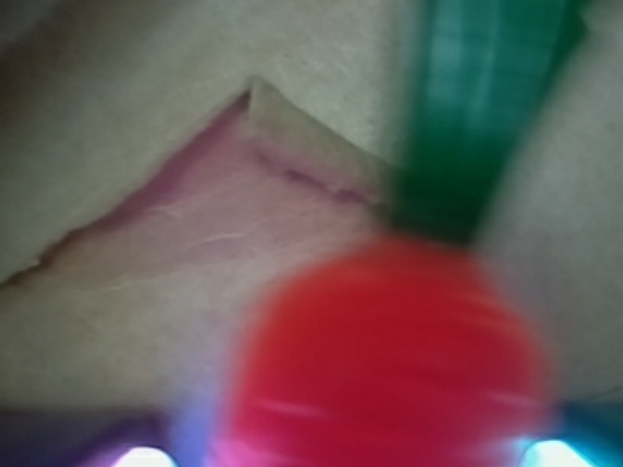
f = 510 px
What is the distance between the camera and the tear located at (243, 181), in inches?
Somewhere near 3.0 inches.
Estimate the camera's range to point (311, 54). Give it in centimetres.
Roughly 7.7 centimetres.
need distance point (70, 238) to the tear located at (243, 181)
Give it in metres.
My estimate is 0.029 metres.
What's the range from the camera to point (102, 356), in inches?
The camera is 3.1 inches from point (102, 356).
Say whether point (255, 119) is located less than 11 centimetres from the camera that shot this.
yes
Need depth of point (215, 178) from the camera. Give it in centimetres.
I'd say 7.7 centimetres.
